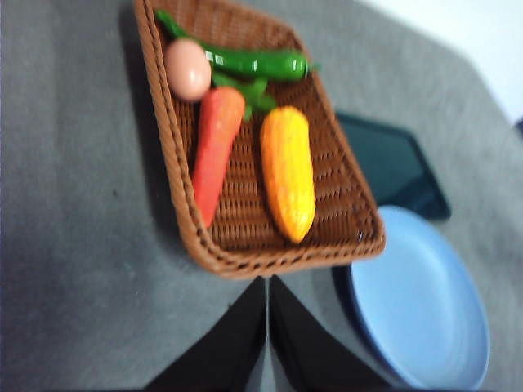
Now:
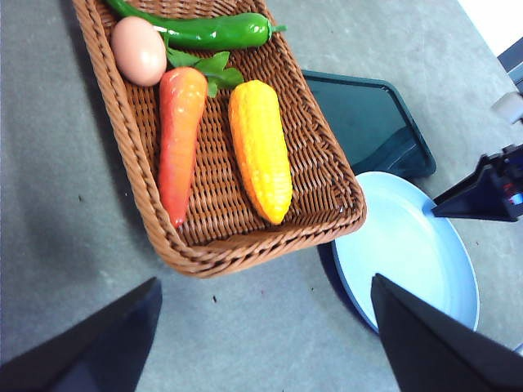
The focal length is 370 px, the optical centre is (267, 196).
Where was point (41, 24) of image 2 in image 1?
[100, 36]
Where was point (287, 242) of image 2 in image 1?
[307, 257]
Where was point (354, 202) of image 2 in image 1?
[373, 232]
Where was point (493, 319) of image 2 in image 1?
[502, 371]
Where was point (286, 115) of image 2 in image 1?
[315, 143]
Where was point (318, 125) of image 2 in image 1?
[344, 155]
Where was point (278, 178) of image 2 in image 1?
[302, 199]
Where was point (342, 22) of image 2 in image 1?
[369, 72]
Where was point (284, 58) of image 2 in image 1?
[317, 92]
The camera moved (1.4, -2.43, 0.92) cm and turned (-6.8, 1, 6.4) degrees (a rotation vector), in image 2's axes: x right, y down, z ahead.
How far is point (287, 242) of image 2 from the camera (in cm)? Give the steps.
Same point in image 1: (307, 257)
Lens distortion: small
Without the rotation = (307, 257) rotated by (6.8, -1, -6.4) degrees = (304, 208)
Disparity in y = 208 − 242 = -34 px
Pixels from centre = 208 − 196 = 12 px
Depth = (focal length × move down − pixels from centre × move ahead) ÷ disparity = (370 × (-2.43) − 12 × 0.92) ÷ (-34) = (-899.1 − 11.04) ÷ (-34) = -910.14 ÷ (-34) = 26.8 cm
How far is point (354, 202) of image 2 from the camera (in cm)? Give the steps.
Same point in image 1: (373, 232)
Lens distortion: small
Without the rotation = (373, 232) rotated by (6.8, -1, -6.4) degrees = (367, 176)
Disparity in y = 176 − 202 = -26 px
Pixels from centre = 176 − 196 = -20 px
Depth = (focal length × move down − pixels from centre × move ahead) ÷ disparity = (370 × (-2.43) − (-20) × 0.92) ÷ (-26) = (-899.1 − (-18.4)) ÷ (-26) = -880.7 ÷ (-26) = 33.9 cm
